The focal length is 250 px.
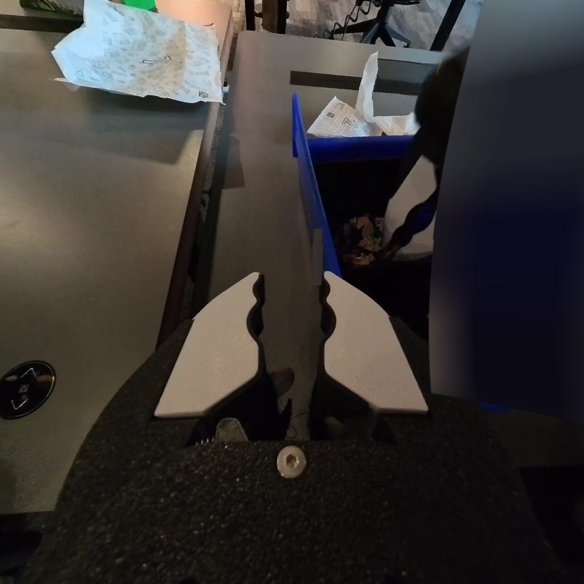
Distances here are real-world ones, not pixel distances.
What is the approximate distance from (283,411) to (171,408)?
0.512 feet

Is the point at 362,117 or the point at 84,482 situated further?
the point at 362,117

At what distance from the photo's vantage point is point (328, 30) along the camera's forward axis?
2.128 meters

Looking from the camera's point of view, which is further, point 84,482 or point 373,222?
point 373,222

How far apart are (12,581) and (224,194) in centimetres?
36.6

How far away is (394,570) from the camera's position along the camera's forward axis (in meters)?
0.037

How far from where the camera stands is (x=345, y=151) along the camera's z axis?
0.940ft

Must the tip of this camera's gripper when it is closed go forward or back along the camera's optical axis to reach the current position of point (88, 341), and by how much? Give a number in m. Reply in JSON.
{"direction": "forward", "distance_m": 0.031}

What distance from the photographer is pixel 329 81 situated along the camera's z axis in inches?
17.53

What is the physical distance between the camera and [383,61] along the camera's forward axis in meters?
0.498

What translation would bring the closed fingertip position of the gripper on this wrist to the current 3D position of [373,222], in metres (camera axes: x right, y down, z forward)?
(0.096, -0.075, 0.148)

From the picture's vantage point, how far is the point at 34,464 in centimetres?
14.2

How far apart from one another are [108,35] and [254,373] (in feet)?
1.710

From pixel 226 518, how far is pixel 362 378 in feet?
0.147

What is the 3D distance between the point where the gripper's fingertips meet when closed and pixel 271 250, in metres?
0.136

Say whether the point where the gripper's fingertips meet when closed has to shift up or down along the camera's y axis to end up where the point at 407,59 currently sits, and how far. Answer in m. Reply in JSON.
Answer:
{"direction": "up", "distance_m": 0.477}

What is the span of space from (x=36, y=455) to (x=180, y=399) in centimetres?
15.8

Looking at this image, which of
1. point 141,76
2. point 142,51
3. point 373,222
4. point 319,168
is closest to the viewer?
point 319,168

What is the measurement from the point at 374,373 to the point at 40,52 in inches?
22.89

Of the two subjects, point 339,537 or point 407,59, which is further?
point 407,59

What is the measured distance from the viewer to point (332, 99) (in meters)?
0.421

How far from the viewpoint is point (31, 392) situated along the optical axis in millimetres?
158

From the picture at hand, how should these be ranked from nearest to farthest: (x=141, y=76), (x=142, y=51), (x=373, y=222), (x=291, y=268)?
(x=291, y=268), (x=373, y=222), (x=141, y=76), (x=142, y=51)

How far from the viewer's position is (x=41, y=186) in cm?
23.5

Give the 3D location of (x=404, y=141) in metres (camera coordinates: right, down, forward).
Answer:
(0.132, -0.177, 0.288)

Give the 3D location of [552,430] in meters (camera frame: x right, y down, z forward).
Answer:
(0.226, 0.120, 0.212)

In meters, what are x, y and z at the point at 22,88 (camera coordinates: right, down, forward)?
(-0.331, -0.250, 0.301)
